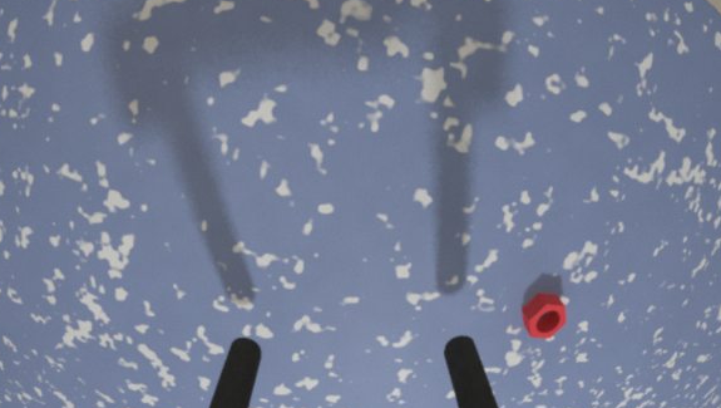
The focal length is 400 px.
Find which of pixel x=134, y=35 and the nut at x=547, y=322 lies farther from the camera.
The nut at x=547, y=322
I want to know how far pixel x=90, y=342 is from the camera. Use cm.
14.3 cm
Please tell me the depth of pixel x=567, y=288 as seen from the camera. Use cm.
14.4 cm
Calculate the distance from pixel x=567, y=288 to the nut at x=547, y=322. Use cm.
1.6 cm
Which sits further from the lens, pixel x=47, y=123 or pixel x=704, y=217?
Pixel x=704, y=217
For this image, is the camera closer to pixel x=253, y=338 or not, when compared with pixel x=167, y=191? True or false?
False
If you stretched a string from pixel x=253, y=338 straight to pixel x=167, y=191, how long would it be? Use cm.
6.5 cm
